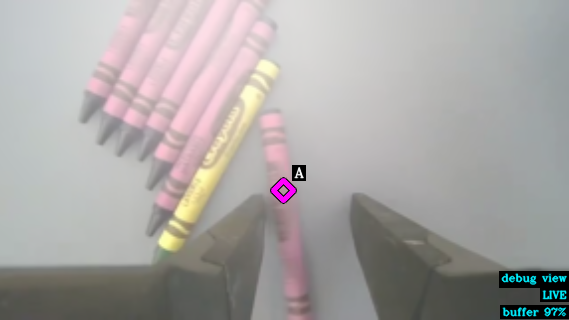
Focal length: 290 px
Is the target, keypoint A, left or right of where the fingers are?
Left
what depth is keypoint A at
10.5 centimeters
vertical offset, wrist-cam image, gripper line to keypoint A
0.8 centimeters up
